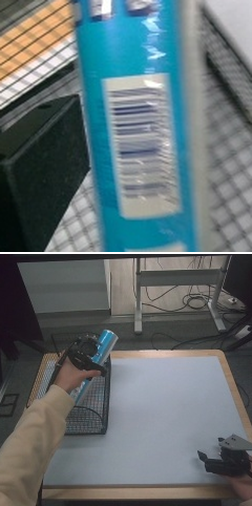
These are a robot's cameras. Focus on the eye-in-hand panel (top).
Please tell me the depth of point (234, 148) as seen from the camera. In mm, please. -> 237
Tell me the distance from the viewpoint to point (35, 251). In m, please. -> 0.079
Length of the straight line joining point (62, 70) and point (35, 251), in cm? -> 23.3
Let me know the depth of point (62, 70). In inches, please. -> 11.7
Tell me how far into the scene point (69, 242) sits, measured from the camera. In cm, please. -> 26.2
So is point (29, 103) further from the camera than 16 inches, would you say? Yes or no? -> No.
